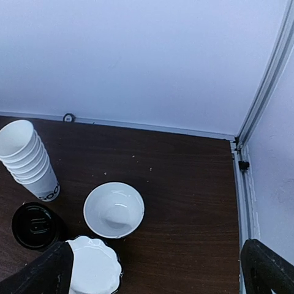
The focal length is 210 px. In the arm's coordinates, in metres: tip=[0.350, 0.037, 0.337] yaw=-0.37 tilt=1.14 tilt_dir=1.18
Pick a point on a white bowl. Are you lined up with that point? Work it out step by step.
White bowl: pixel (114, 210)
Where the gripper would land, going straight down: (150, 286)
Offset right in the picture ~ -0.076 m
Offset up in the picture ~ 0.157 m
Picture right, in the arm's axes = (cos(yaw), sin(yaw)) = (cos(-0.37), sin(-0.37)) = (0.932, -0.362)
Picture up, in the arm's axes = (-sin(yaw), cos(yaw)) = (0.362, 0.932)
Move = offset right * picture right + offset up * picture up = -0.076 * (0.932, -0.362) + 0.157 * (0.362, 0.932) = (-0.014, 0.174) m
New position = tip + move = (0.350, 0.037) + (-0.014, 0.174) = (0.336, 0.211) m
Length of the move = sqrt((-0.014)**2 + 0.174**2) = 0.175 m
Lined up (within 0.02 m)? 0.175 >= 0.02, so no
